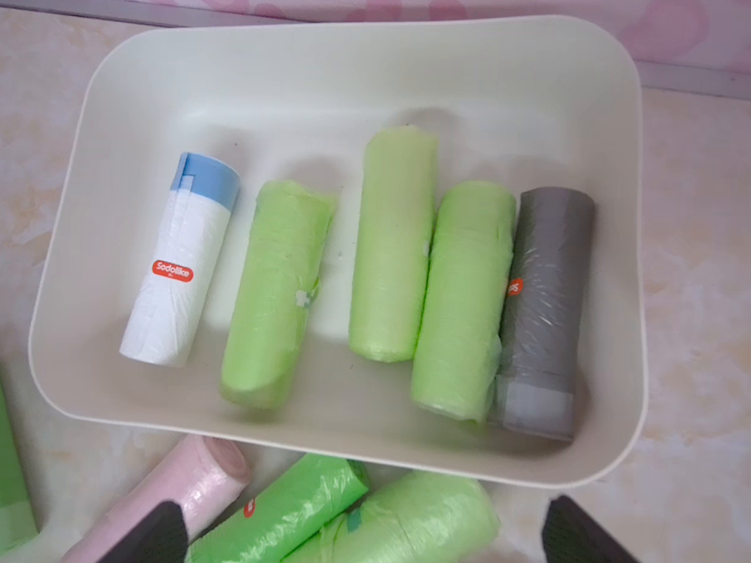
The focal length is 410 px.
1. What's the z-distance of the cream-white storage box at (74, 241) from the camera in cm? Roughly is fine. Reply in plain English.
It's about 29 cm away.
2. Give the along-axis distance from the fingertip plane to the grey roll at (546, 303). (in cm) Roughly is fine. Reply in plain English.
The grey roll at (546, 303) is 16 cm ahead.
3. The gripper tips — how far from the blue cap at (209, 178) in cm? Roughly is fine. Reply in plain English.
My estimate: 26 cm.
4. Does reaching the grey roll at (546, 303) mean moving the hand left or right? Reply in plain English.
Right, that's it.
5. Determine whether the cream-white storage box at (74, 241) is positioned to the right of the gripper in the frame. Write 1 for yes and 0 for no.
0
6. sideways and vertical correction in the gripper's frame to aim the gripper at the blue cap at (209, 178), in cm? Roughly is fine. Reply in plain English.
The alignment correction needed for the blue cap at (209, 178) in the gripper frame is 11 cm to the left and 2 cm up.
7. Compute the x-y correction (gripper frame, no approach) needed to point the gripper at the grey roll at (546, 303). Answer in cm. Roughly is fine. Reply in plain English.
The gripper should go 11 cm to the right and 3 cm down.
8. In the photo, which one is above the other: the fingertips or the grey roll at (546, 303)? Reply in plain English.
In the photo, the grey roll at (546, 303) is above the fingertips.
